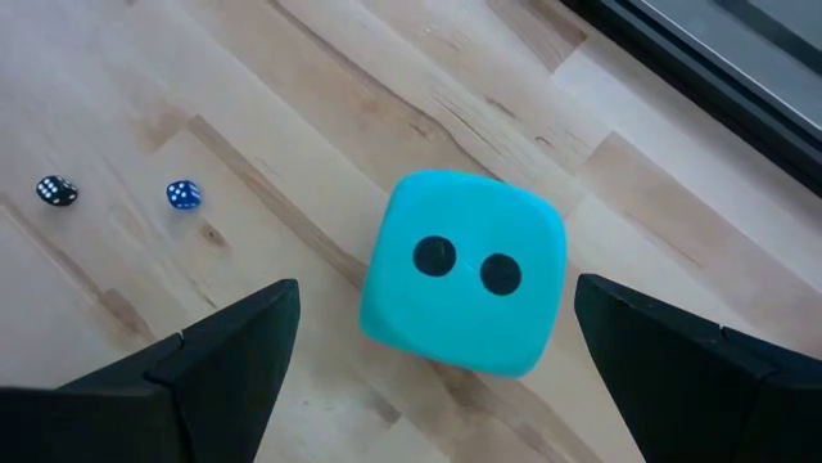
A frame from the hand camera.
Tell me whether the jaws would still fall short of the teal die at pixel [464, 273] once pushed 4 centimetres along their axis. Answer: yes
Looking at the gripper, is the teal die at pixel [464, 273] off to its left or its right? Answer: right
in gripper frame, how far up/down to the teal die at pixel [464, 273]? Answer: down by 2.2 centimetres
